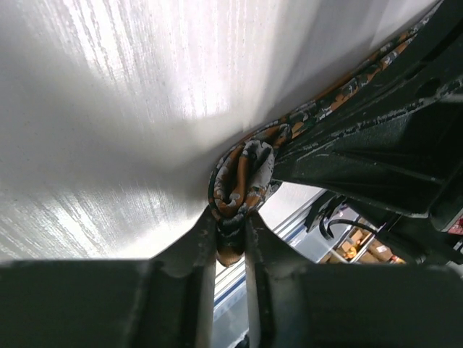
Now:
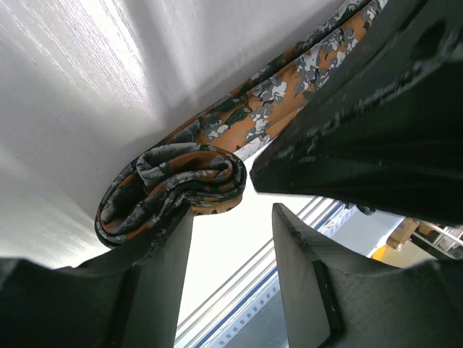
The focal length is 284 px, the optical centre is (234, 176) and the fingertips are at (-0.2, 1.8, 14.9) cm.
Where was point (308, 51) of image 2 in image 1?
[355, 76]
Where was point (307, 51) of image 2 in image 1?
[355, 77]
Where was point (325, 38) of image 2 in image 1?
[366, 71]
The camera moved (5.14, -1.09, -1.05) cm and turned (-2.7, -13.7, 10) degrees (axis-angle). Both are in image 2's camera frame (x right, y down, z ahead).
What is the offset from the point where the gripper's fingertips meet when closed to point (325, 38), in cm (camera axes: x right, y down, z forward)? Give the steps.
Same point in image 1: (366, 71)
Lens distortion: small
With the camera's turn undone = (366, 71) rotated by (2.7, 13.7, -10) degrees = (438, 6)
Disparity in x = 438 − 325 = 113 px
Pixels from centre = 438 − 234 = 204 px
Depth = (focal length × move right − pixels from centre × move ahead) / disparity = (284 × 5.14 − 204 × (-1.05)) / 113 = (1459.76 − (-214.2)) / 113 = 1673.96 / 113 = 14.8 cm
Right of the camera = (x − centre x) × depth / focal length = (325 − 234) × 14.8 / 284 = 4.7 cm
Down from the camera = (y − centre y) × depth / focal length = (38 − 176) × 14.8 / 284 = -7.2 cm
Offset = (right, down, depth) − fingertips = (4.7, -7.2, 14.8) − (-0.2, 1.8, 14.9) = (4.9, -9.0, -0.1) cm
Between the fingers? no
